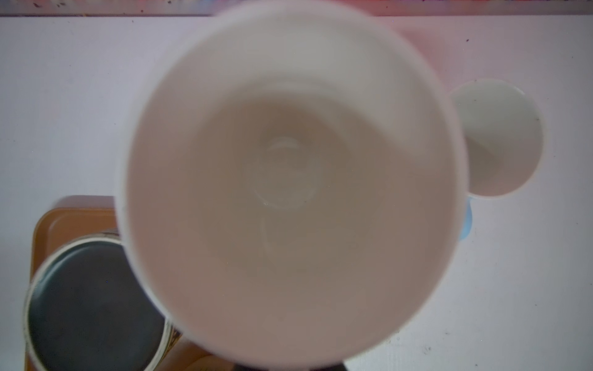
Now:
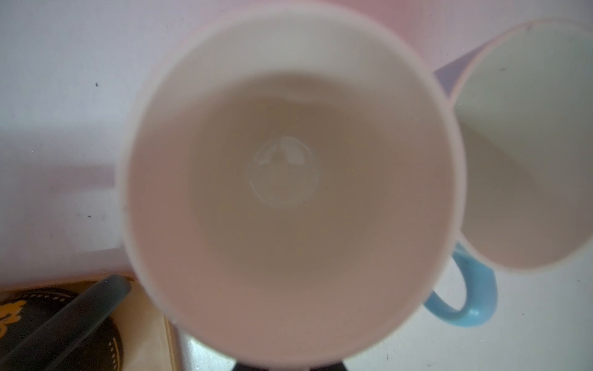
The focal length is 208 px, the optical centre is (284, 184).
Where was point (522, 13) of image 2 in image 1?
[517, 72]
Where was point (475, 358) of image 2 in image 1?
[491, 337]
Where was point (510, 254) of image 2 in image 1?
[475, 191]
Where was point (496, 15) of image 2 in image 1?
[496, 73]
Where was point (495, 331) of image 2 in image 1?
[509, 316]
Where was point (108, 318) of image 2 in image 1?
hidden
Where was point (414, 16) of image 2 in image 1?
[435, 72]
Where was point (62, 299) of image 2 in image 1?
hidden
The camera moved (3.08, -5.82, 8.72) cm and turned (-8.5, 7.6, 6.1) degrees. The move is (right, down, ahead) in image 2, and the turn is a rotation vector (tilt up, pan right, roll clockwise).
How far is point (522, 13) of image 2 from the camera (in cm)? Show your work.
In image 1: (517, 72)
Lens distortion: small, but non-square pixels can throw off triangulation
Depth by eye ≈ 17.5 cm
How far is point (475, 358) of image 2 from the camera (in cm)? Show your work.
In image 1: (491, 337)
Lens distortion: small, but non-square pixels can throw off triangulation
Depth by eye ≈ 20.4 cm
